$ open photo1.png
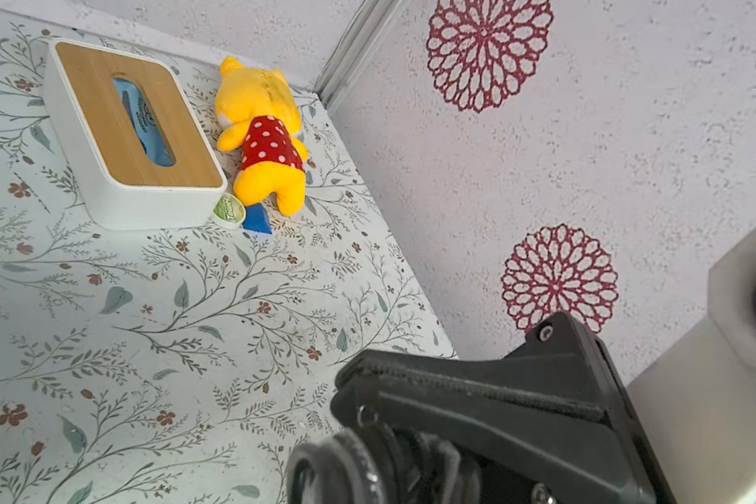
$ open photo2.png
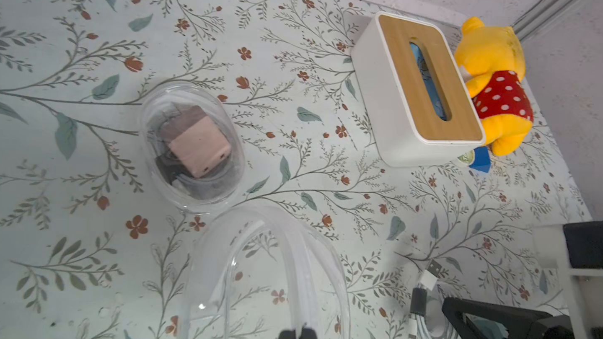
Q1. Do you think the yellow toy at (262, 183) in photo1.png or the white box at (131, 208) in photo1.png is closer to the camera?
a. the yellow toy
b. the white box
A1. b

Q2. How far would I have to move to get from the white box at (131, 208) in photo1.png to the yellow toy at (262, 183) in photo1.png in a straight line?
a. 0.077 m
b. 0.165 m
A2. b

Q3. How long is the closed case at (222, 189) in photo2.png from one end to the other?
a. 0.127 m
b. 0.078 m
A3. a

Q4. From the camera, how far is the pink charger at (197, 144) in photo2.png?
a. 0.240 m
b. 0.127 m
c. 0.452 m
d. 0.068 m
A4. a

